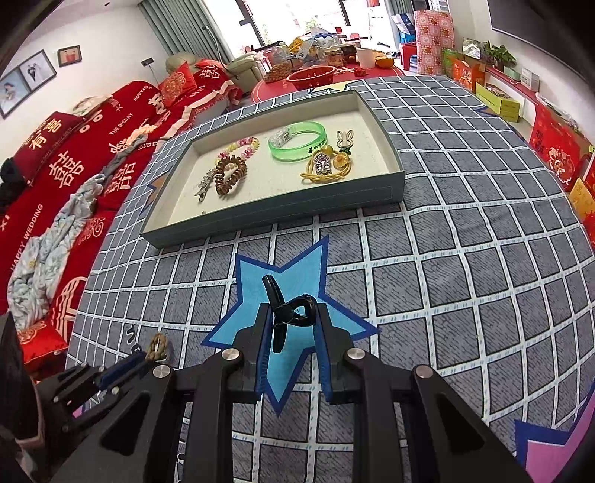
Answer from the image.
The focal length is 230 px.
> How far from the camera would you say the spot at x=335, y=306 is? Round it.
6 inches
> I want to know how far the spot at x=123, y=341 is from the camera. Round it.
8 inches
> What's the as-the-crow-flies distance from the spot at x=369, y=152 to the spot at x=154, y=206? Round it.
11 inches
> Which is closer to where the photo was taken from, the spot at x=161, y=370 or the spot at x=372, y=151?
the spot at x=161, y=370
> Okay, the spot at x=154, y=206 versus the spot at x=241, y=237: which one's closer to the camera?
the spot at x=241, y=237
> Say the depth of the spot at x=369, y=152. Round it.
9 inches
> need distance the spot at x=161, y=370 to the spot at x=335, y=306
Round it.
5 inches
